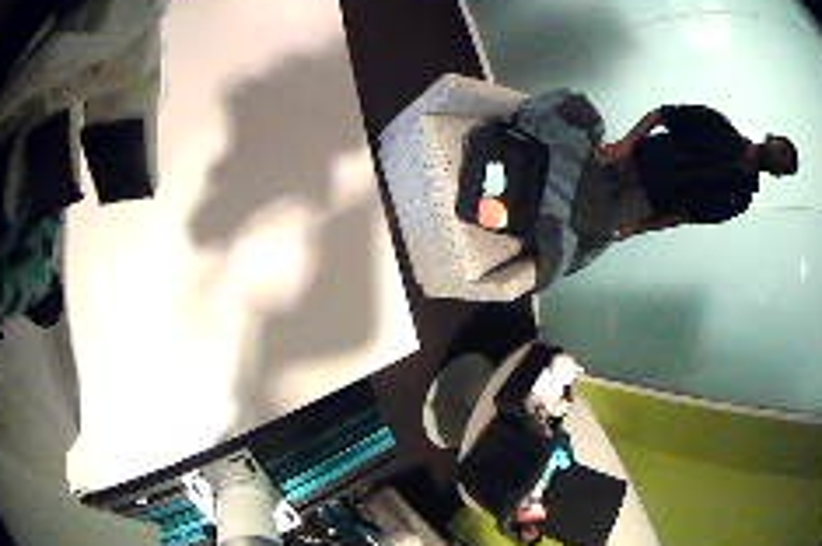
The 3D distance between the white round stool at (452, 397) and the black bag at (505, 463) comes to 75 cm.
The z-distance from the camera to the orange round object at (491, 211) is 84 cm.
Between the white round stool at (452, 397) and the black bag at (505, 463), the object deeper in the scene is the white round stool.
